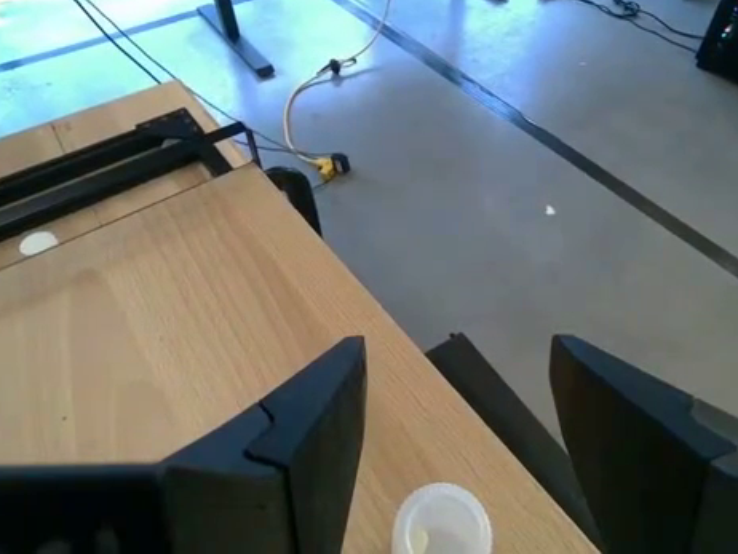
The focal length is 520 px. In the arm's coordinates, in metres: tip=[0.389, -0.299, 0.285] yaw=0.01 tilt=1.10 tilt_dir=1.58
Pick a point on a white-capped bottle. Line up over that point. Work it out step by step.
White-capped bottle: at (440, 519)
Spot straight below the gripper: (447, 493)
Gap right in the picture ≈ -0.003 m
Gap up in the picture ≈ -0.007 m
Picture right, in the arm's axes = (cos(yaw), sin(yaw)) = (cos(0.01), sin(0.01)) = (1.000, 0.010)
Picture up, in the arm's axes = (-sin(yaw), cos(yaw)) = (-0.010, 1.000)
Move = gap right * picture right + gap up * picture up = -0.003 * (1.000, 0.010) + (-0.007) * (-0.010, 1.000) = (-0.003, -0.007) m
Goal = tip + move = (0.389, -0.299) + (-0.003, -0.007) = (0.386, -0.306) m
Distance to move = sqrt((-0.003)^2 + (-0.007)^2) = 0.008 m
Lined up to begin with (within 0.02 m)? 0.008 < 0.02, so yes
